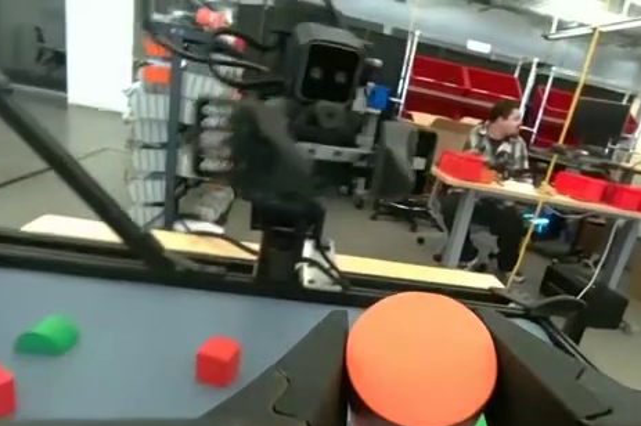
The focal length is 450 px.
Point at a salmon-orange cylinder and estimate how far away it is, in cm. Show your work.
Position in the image: (421, 353)
Edges: (355, 394), (490, 394)
Apparent span = 490 - 355 = 135 px
Physical span ≈ 2.4 cm
Distance from the camera = focal length × physical span / apparent span = 450 × 2.4 / 135 = 8.0 cm
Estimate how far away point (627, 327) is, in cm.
292.4
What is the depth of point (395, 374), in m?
0.08
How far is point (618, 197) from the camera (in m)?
2.62
